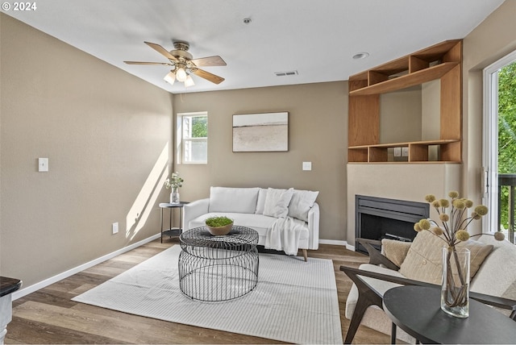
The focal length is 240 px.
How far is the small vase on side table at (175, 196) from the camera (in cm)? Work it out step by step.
Endpoints: (174, 187), (174, 204)
Physical span ≈ 26.8 cm
Apparent span = 204 − 187 = 17 px
Depth = focal length × physical span ÷ apparent span = 240 × 26.8 ÷ 17 = 378.4 cm
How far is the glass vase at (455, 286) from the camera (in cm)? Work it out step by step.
Endpoints: (457, 246), (454, 317)
Physical span ≈ 29.4 cm
Apparent span = √((457 − 454)² + (317 − 246)²) = 71 px
Depth = focal length × physical span ÷ apparent span = 240 × 29.4 ÷ 71 = 99.4 cm
